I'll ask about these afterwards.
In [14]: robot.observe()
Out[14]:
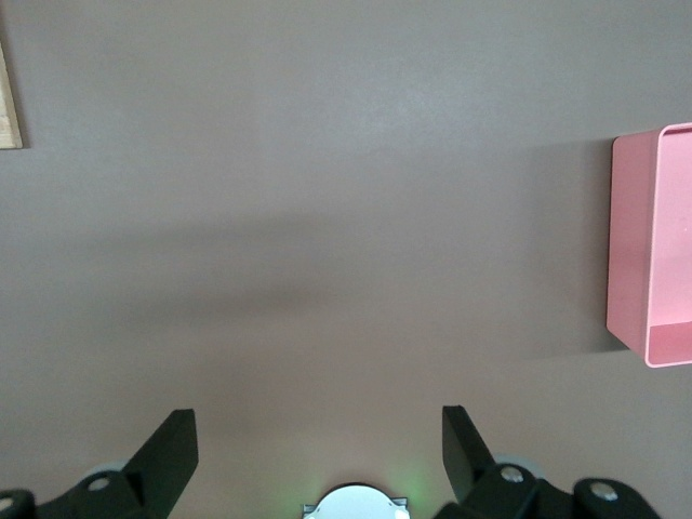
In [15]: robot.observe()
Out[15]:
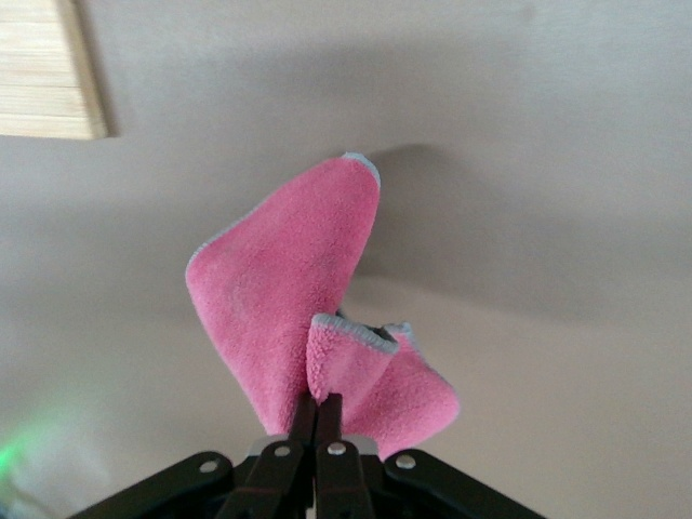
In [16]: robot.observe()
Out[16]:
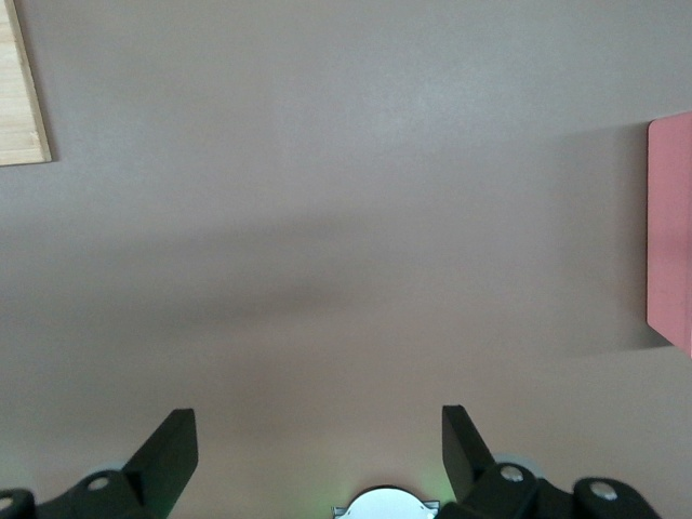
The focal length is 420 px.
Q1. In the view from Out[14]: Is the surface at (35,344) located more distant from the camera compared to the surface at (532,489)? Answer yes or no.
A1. yes

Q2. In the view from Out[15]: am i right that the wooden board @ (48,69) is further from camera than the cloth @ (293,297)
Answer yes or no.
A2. yes

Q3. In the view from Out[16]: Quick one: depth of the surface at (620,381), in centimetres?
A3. 64.8 cm

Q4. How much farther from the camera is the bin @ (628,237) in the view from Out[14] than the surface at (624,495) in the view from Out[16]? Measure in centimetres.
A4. 48.8 cm

